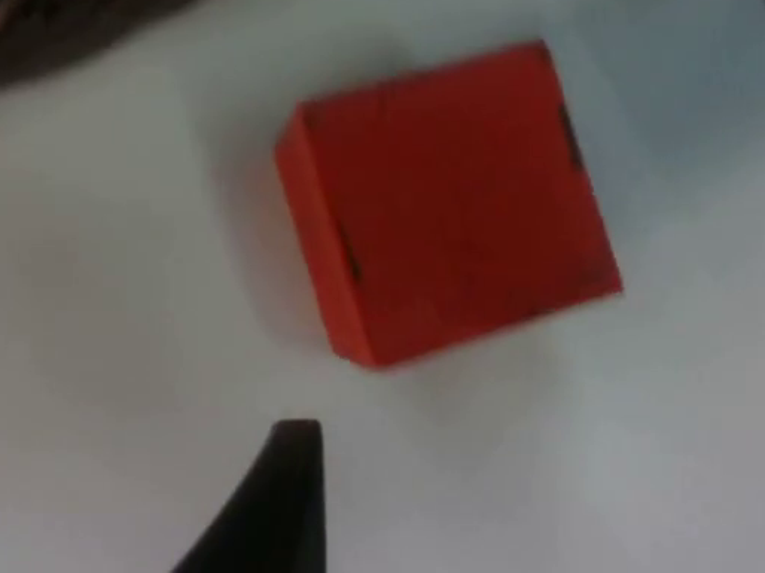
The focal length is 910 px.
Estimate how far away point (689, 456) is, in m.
0.219
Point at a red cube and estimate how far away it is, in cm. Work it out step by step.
Position in the image: (445, 201)
Opposite edges: (401, 76), (483, 336)
Size in pixels = √((483 - 401)² + (336 - 76)²) = 273 px
Real size ≈ 4.9 cm
Depth = focal length × real size / size in pixels = 910 × 4.9 / 273 = 16.3 cm
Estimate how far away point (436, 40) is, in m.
0.218
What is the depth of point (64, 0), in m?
0.143
